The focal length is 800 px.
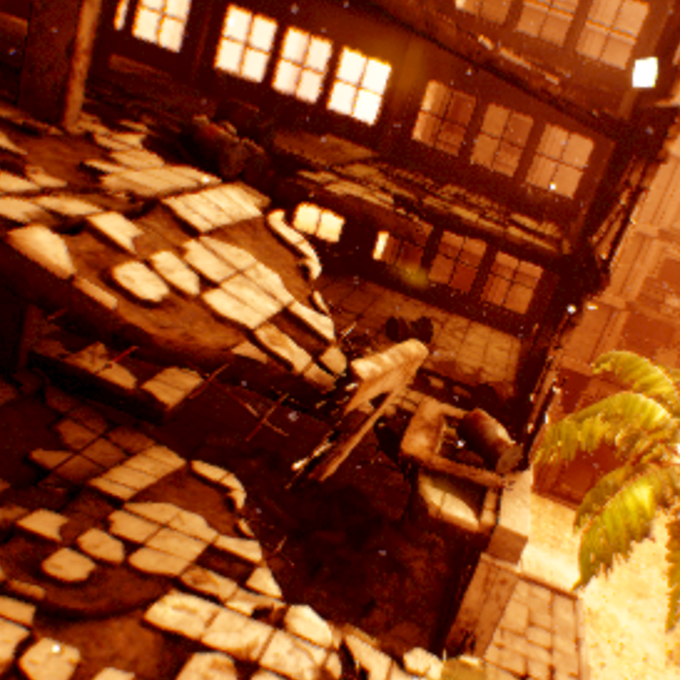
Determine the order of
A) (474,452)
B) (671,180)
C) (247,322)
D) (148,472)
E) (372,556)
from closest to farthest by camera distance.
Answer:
(247,322), (148,472), (474,452), (372,556), (671,180)

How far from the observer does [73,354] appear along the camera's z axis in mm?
11547

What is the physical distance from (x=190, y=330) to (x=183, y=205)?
2.32 m

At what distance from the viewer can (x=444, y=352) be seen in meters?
16.5

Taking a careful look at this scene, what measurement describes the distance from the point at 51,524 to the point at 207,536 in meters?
1.64

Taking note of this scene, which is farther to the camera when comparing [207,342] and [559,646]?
[559,646]

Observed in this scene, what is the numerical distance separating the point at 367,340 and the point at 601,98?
7.96m

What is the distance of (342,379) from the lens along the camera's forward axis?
250 inches

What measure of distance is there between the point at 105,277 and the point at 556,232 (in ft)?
39.9

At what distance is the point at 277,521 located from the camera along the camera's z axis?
13.2 m

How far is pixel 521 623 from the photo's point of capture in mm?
24188

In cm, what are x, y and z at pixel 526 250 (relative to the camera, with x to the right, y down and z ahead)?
(342, -160, 1418)

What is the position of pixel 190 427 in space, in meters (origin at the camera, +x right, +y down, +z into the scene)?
(-2.99, 1.84, 16.80)

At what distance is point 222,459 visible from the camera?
14661 mm

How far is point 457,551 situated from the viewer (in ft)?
49.5

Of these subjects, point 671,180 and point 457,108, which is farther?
point 457,108

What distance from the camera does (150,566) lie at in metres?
8.09

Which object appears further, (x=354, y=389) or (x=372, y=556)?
(x=372, y=556)

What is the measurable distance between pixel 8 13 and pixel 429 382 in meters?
14.1

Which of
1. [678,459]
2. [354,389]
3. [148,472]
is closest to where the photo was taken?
[354,389]

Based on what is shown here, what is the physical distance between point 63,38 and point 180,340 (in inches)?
208

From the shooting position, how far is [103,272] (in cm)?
665

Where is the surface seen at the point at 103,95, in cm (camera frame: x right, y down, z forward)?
(-379, -396, 1373)
